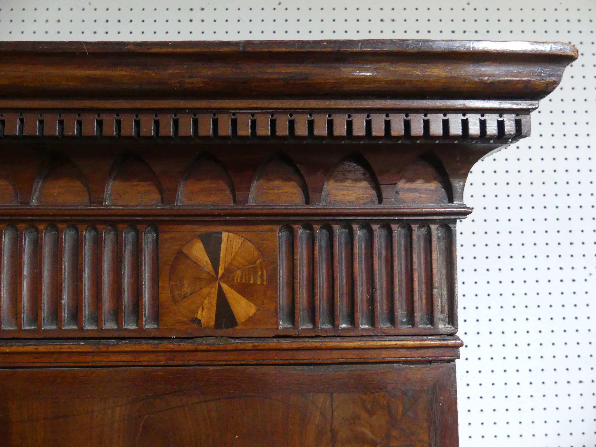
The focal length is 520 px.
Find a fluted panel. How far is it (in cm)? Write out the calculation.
Location: (367, 276)
Edges: (279, 274), (453, 278)
Size in pixels = √((453 - 279)² + (278 - 274)²) = 174 px
Real size ≈ 15.5 cm
Distance from the camera = focal length × real size / size in pixels = 520 × 15.5 / 174 = 46.3 cm
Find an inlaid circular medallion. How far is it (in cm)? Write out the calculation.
Location: (218, 280)
Edges: (198, 324), (238, 236)
Size in pixels = √((238 - 198)² + (324 - 236)²) = 97 px
Real size ≈ 8.5 cm
Distance from the camera = focal length × real size / size in pixels = 520 × 8.5 / 97 = 45.6 cm
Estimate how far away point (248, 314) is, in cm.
45.3
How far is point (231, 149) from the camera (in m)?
0.45
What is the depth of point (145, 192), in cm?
46.1
